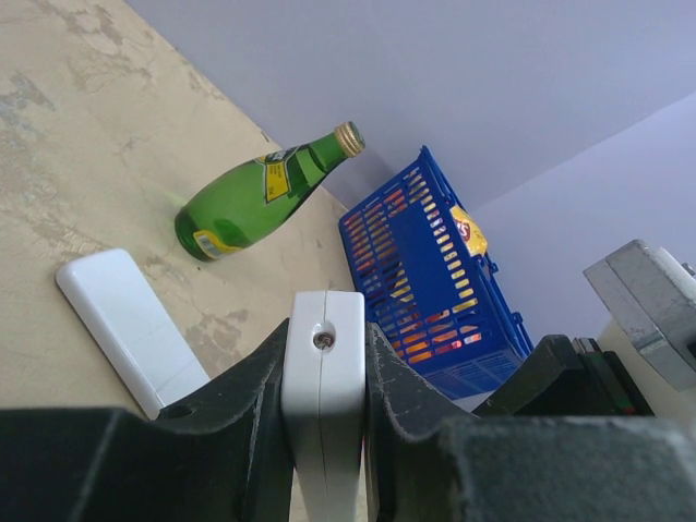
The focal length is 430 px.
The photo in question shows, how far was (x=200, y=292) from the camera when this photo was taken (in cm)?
38.4

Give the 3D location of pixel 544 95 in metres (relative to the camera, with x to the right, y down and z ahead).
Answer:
(0.357, -0.301, 0.761)

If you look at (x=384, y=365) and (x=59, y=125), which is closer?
(x=384, y=365)

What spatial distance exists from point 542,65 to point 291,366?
78.0 cm

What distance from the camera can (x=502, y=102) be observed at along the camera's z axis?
75.3 cm

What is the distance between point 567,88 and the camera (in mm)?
761

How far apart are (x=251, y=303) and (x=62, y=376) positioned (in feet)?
0.688

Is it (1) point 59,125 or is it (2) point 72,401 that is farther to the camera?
(1) point 59,125

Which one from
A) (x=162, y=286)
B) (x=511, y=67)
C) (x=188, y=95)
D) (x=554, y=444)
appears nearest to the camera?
(x=554, y=444)

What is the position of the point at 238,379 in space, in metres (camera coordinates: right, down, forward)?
(-0.024, 0.026, 0.094)

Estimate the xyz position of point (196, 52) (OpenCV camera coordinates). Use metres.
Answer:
(-0.203, -0.280, 0.571)

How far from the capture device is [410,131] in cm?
76.3

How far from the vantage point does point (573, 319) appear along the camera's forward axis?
78.2 centimetres

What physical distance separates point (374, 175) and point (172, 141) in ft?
1.484

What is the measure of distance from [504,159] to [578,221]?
0.196 meters

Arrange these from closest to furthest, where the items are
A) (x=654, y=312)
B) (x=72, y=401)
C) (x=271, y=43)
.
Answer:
(x=654, y=312), (x=72, y=401), (x=271, y=43)

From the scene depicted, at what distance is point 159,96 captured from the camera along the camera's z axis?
473mm

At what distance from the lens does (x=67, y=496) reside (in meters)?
0.031

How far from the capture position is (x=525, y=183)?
95.2cm

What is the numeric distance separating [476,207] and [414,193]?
33.8 cm

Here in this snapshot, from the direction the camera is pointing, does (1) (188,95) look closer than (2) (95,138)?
No

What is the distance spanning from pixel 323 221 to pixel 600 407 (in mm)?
601

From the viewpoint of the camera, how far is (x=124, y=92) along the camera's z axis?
0.424 metres
